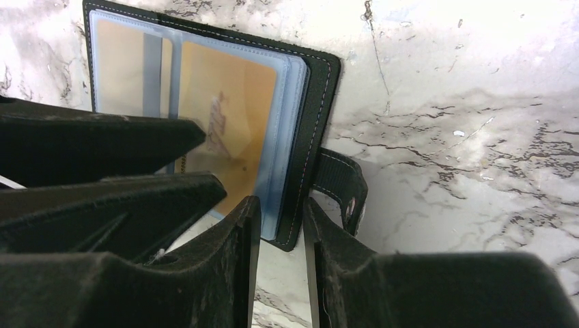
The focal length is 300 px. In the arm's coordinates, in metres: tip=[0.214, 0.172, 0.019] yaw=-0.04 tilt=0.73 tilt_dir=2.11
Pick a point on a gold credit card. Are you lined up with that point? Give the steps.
Gold credit card: at (226, 92)
Going straight down, the gripper lands at: (281, 202)
Offset right in the image ≈ -0.027 m
Offset up in the image ≈ 0.054 m
Image right, in the arm's axes = (cos(yaw), sin(yaw)) = (cos(-0.04), sin(-0.04)) = (0.999, -0.040)
Image up, in the arm's axes = (-sin(yaw), cos(yaw)) = (0.040, 0.999)
Move = offset right · image right + offset up · image up = -0.027 · (0.999, -0.040) + 0.054 · (0.040, 0.999) = (-0.025, 0.055) m
Goal = tip + move = (0.214, 0.172) + (-0.025, 0.055) = (0.189, 0.227) m
Distance to move = √((-0.025)² + 0.055²) = 0.060 m
Lined up (within 0.02 m)? 0.060 ≥ 0.02, so no
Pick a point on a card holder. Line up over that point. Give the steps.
Card holder: at (284, 91)
Going straight down, the gripper lands at: (281, 202)
Offset right in the image ≈ 0.004 m
Offset up in the image ≈ 0.054 m
Image right, in the arm's axes = (cos(yaw), sin(yaw)) = (cos(-0.04), sin(-0.04)) = (0.999, -0.040)
Image up, in the arm's axes = (-sin(yaw), cos(yaw)) = (0.040, 0.999)
Move = offset right · image right + offset up · image up = 0.004 · (0.999, -0.040) + 0.054 · (0.040, 0.999) = (0.006, 0.054) m
Goal = tip + move = (0.214, 0.172) + (0.006, 0.054) = (0.220, 0.226) m
Distance to move = √(0.006² + 0.054²) = 0.054 m
Already lined up (within 0.02 m)? 0.054 ≥ 0.02, so no
